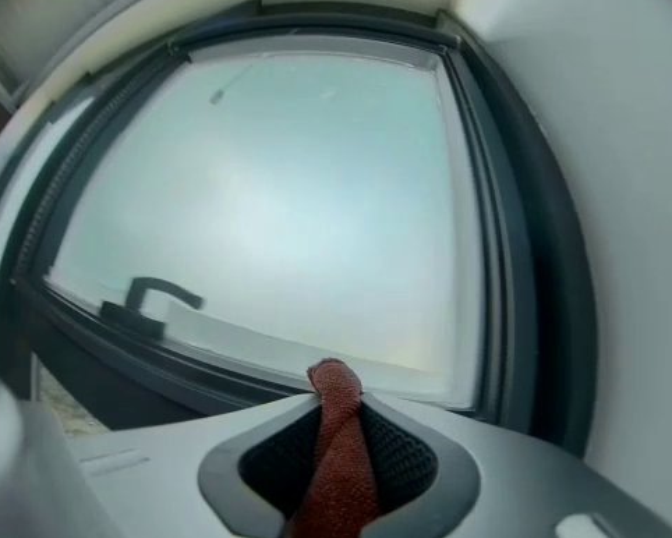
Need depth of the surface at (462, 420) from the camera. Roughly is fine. 0.06 metres.
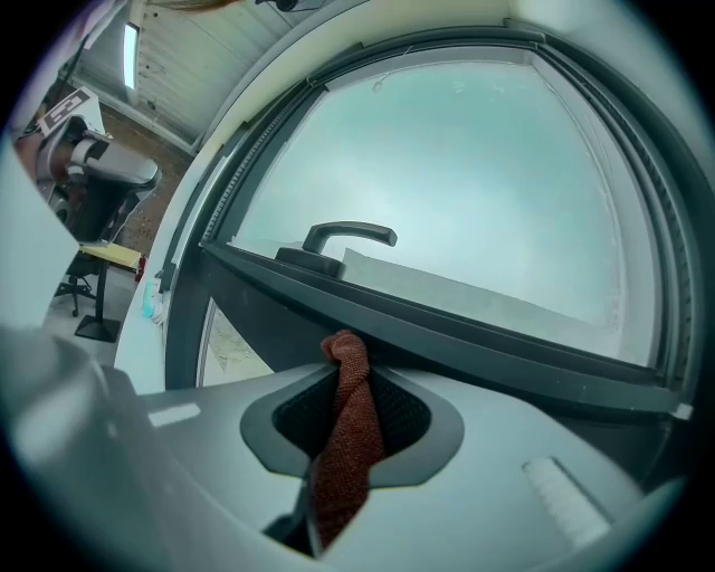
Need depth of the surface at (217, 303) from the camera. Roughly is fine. 0.24 metres.
